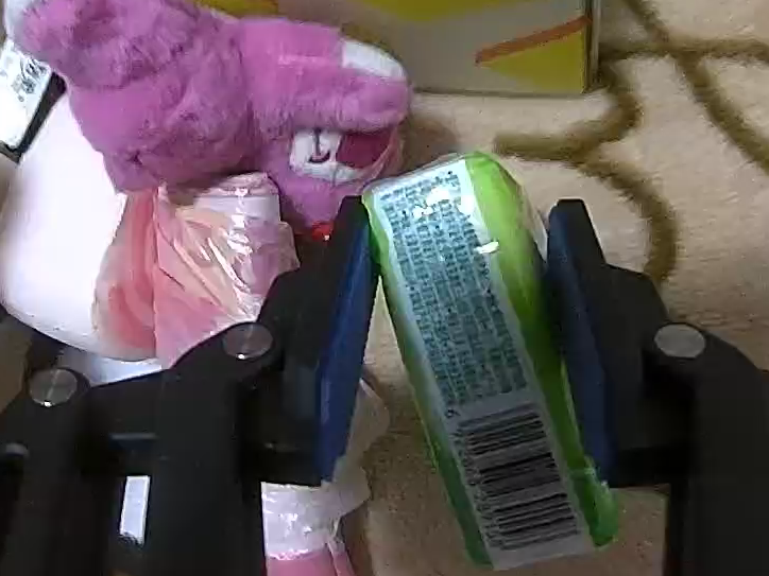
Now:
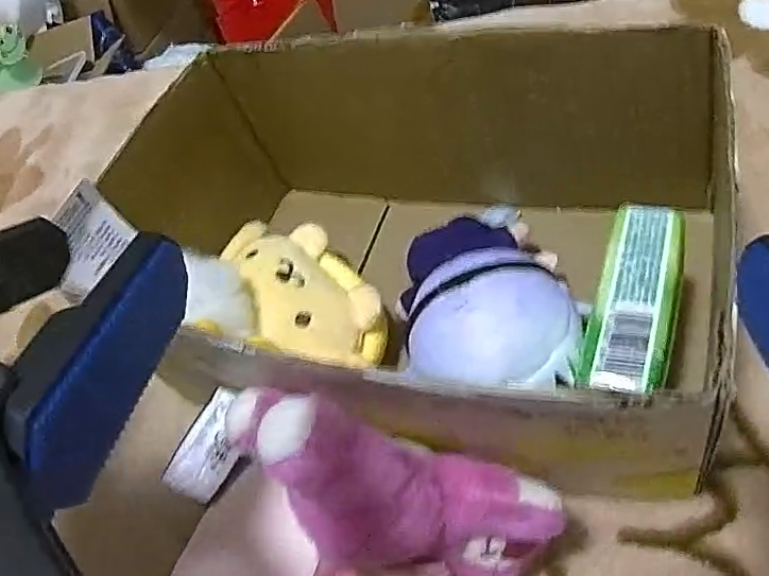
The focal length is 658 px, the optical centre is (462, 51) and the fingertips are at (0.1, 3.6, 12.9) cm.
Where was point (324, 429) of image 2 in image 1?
out of view
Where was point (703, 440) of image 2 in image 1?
out of view
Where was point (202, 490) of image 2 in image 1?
[10, 133]
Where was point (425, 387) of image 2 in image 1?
out of view
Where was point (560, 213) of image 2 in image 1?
out of view
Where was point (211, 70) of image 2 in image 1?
out of view
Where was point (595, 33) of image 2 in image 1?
out of view
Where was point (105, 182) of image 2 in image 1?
out of view
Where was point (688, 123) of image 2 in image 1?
out of view
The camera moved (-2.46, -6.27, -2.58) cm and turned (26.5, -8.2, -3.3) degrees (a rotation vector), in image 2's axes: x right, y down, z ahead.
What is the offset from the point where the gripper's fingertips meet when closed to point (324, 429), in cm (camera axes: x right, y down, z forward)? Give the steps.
In image 1: out of view, so can't triangulate
Depth ≈ 14.1 cm
Right of the camera ≈ -3.4 cm
Down from the camera ≈ 9.4 cm
From the fingertips = (right, down, depth) - fingertips = (-3.4, 9.4, 14.1) - (0.1, 3.6, 12.9) = (-3.5, 5.8, 1.2) cm
If I closed now, would that point be between the fingertips? no
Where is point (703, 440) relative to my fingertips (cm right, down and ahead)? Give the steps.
In image 1: out of view, so can't triangulate
Depth ≈ 14.4 cm
Right of the camera ≈ 6.4 cm
Down from the camera ≈ 10.4 cm
From the fingertips = (right, down, depth) - fingertips = (6.4, 10.4, 14.4) - (0.1, 3.6, 12.9) = (6.3, 6.8, 1.5) cm
If I closed now, would that point be between the fingertips? no
